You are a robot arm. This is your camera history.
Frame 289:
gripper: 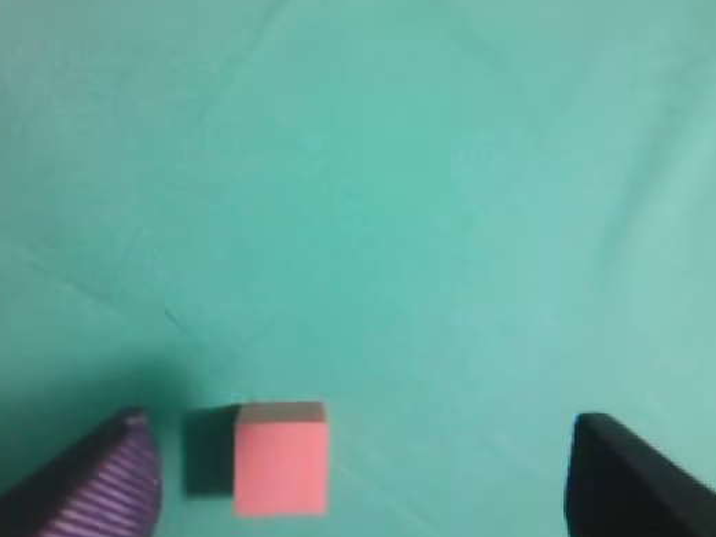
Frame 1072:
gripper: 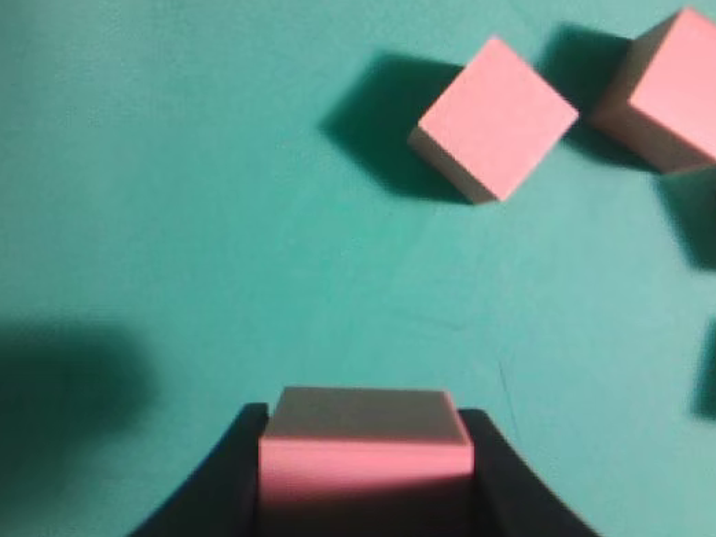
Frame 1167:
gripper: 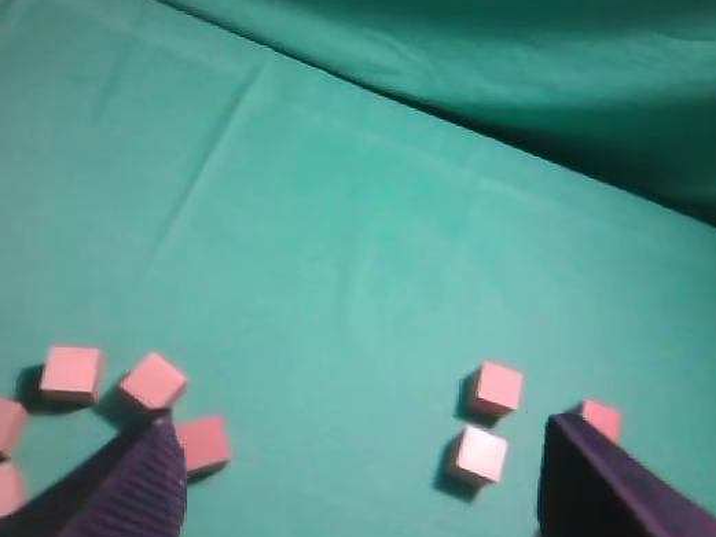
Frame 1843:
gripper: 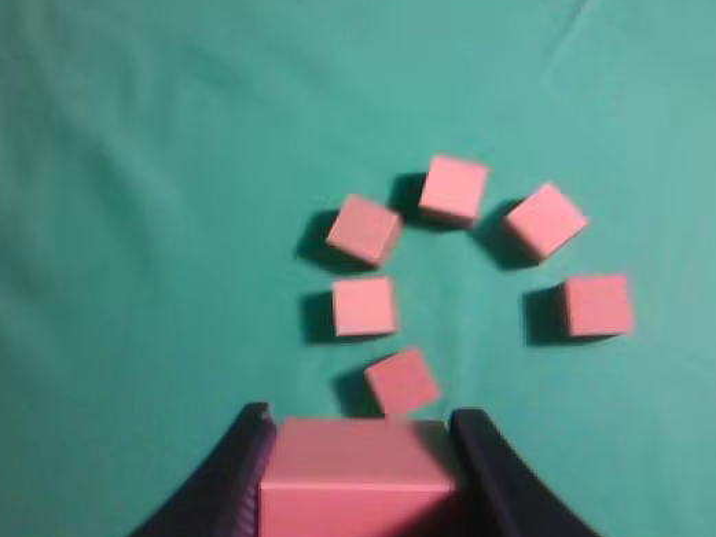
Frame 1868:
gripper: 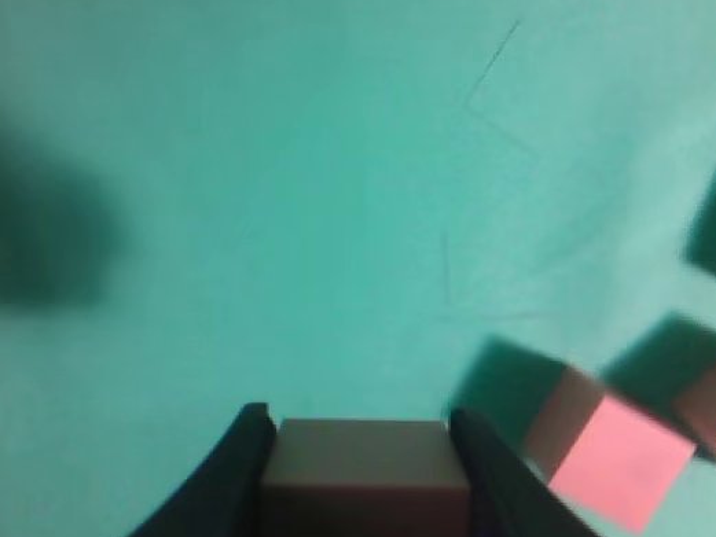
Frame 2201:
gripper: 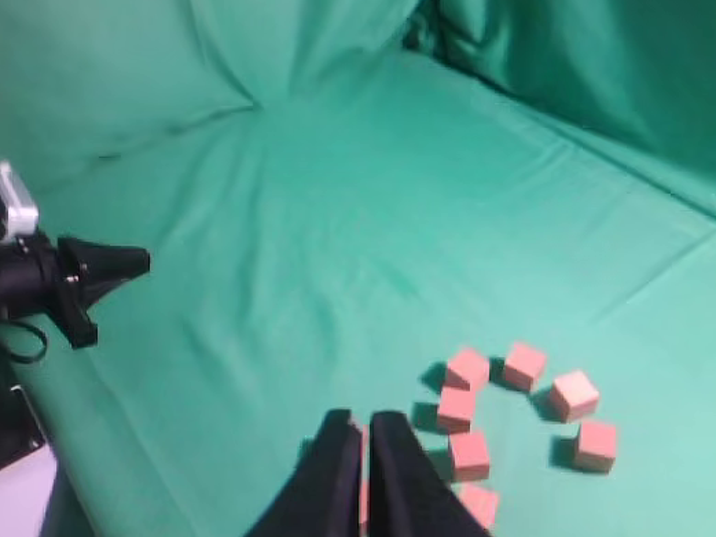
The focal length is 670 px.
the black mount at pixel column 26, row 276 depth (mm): 535
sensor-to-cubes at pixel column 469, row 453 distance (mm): 564
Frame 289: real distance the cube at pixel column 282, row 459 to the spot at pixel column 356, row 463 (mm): 39
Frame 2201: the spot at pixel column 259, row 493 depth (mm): 583
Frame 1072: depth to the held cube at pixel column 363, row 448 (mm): 95
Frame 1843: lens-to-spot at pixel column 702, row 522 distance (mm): 348
